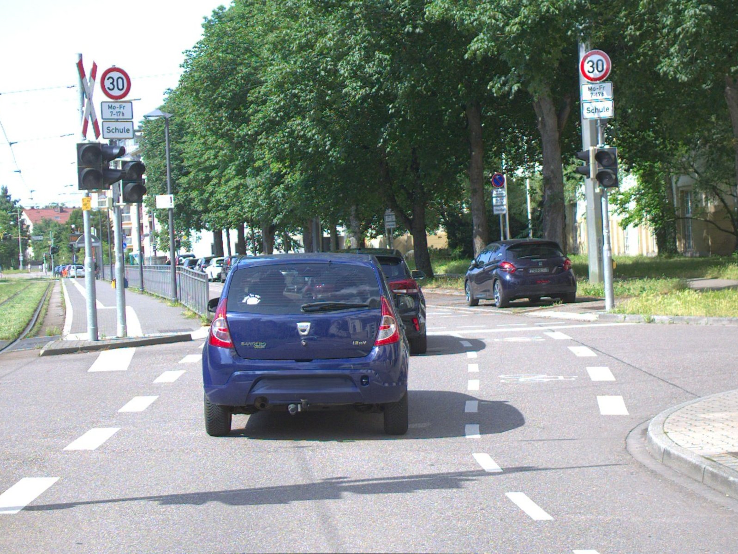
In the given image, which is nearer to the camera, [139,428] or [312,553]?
[312,553]

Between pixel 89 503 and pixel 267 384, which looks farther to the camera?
pixel 267 384

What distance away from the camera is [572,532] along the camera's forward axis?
8705 mm

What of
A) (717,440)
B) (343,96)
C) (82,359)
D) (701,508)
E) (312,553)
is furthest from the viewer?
(343,96)

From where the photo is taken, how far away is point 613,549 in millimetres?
8276

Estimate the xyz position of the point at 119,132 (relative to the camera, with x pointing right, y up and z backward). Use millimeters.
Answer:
(-4386, 2517, -27704)

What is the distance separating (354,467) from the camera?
11.3m

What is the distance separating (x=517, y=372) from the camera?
1863 centimetres

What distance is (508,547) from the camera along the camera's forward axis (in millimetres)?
8275

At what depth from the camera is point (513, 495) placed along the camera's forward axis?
10043mm

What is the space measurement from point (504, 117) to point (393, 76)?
7.53 meters

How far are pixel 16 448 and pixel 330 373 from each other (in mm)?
2575

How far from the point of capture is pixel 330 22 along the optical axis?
4257 cm

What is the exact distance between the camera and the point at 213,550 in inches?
322

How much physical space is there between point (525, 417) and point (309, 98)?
112 ft

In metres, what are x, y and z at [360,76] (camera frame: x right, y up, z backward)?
(-0.23, 5.31, -42.22)

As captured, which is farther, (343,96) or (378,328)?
(343,96)

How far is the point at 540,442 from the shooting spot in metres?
12.7

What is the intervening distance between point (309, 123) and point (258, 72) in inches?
146

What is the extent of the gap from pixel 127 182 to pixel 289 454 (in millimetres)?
13999

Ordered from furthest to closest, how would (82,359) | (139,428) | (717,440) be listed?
1. (82,359)
2. (139,428)
3. (717,440)

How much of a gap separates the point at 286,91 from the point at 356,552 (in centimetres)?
4088

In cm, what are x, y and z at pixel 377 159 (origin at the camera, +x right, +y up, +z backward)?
(31, 420, -5668)
